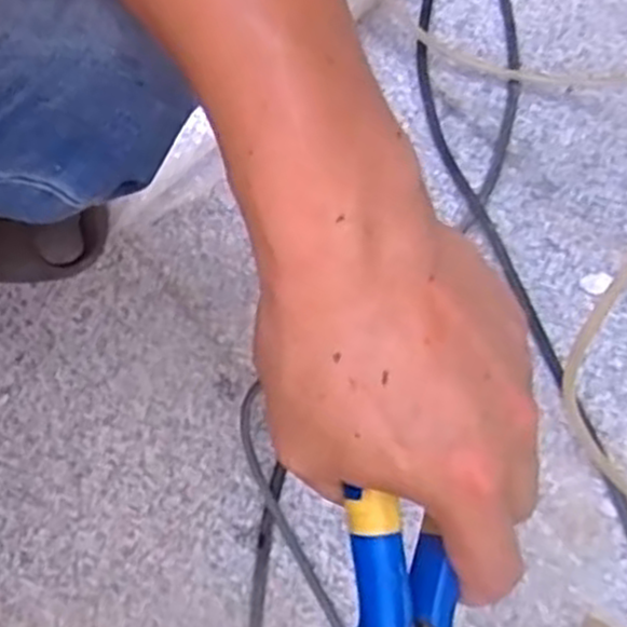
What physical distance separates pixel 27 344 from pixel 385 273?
0.47 metres

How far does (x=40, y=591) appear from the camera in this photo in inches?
24.05

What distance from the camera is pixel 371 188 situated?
0.26 metres

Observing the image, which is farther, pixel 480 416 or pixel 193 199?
pixel 193 199

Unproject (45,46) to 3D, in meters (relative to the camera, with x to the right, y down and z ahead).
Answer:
(-0.107, -0.106, 0.306)

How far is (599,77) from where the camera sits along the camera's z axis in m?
0.76

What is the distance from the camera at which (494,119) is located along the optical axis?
740 mm

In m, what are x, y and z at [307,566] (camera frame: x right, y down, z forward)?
(-0.008, 0.178, 0.628)

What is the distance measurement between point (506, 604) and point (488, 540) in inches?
15.21

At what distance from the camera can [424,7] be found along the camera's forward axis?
776mm

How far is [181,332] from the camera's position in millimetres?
667

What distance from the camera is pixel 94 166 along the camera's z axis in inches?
14.19

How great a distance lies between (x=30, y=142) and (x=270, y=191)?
0.15m

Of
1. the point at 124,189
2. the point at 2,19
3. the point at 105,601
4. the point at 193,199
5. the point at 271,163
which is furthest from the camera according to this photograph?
the point at 193,199

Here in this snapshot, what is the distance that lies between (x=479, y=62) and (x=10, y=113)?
529 millimetres

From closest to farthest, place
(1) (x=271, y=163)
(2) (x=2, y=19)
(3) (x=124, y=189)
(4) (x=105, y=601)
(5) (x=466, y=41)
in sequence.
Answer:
1. (1) (x=271, y=163)
2. (2) (x=2, y=19)
3. (3) (x=124, y=189)
4. (4) (x=105, y=601)
5. (5) (x=466, y=41)

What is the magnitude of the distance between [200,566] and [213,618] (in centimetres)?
3.6

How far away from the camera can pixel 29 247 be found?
0.63 meters

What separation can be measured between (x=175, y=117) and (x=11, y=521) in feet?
1.31

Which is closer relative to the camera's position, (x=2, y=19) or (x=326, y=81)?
(x=326, y=81)

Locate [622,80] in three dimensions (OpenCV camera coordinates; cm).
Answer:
(28.2, -21.7, 76.0)

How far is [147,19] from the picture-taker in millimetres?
261

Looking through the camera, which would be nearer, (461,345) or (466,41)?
(461,345)
